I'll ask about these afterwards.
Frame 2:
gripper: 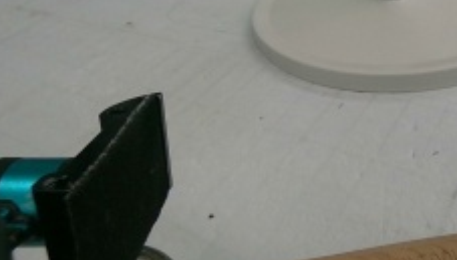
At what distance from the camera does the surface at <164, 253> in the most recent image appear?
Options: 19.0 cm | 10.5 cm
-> 19.0 cm
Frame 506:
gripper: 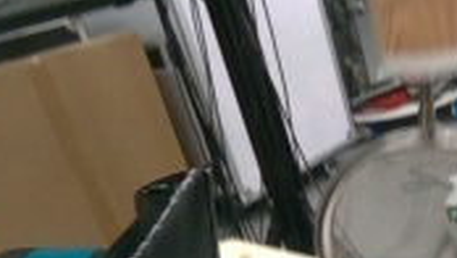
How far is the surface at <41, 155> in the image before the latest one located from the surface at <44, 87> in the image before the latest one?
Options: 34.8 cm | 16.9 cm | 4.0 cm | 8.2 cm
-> 8.2 cm
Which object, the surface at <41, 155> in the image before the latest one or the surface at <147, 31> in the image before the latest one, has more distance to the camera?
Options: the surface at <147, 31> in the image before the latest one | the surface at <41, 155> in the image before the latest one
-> the surface at <147, 31> in the image before the latest one
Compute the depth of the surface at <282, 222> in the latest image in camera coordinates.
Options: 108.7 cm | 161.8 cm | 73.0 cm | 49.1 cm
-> 161.8 cm
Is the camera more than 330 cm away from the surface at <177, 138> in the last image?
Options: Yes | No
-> No
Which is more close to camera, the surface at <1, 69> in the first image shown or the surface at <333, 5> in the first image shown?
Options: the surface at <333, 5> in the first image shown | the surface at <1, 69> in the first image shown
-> the surface at <333, 5> in the first image shown
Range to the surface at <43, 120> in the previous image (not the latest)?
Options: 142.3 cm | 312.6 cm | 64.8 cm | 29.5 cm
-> 29.5 cm
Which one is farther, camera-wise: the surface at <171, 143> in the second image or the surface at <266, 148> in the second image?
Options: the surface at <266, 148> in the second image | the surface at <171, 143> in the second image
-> the surface at <171, 143> in the second image
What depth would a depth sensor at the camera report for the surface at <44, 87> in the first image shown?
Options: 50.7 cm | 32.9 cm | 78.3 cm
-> 32.9 cm
